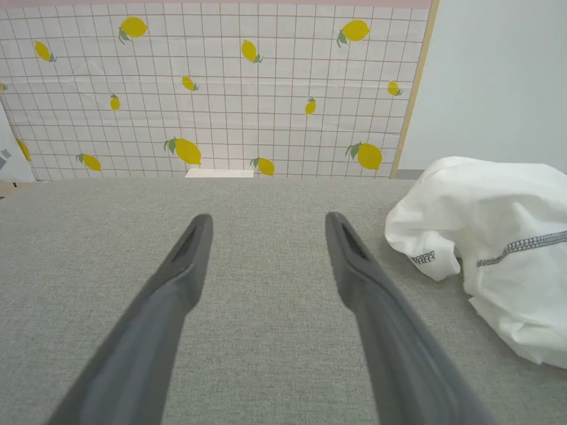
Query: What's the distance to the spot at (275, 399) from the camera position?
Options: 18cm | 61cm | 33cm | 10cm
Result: 18cm
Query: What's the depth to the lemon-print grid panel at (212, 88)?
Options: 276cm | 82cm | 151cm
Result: 82cm
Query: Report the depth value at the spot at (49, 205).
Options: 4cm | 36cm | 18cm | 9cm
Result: 36cm
